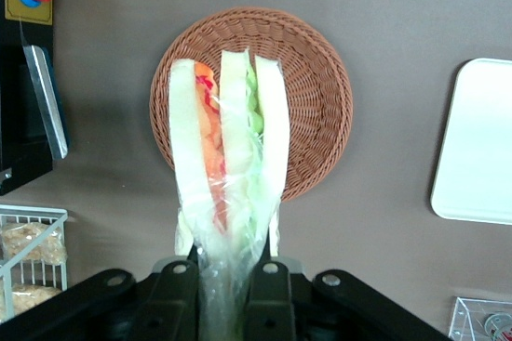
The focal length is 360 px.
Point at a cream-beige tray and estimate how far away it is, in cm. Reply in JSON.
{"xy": [503, 145], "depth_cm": 57.2}
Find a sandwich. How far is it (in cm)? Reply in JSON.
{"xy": [228, 145], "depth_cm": 14.6}
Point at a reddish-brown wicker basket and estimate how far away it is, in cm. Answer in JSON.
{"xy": [321, 86], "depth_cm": 54.4}
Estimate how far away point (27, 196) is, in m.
0.62
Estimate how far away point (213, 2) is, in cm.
53.8
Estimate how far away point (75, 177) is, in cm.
60.7
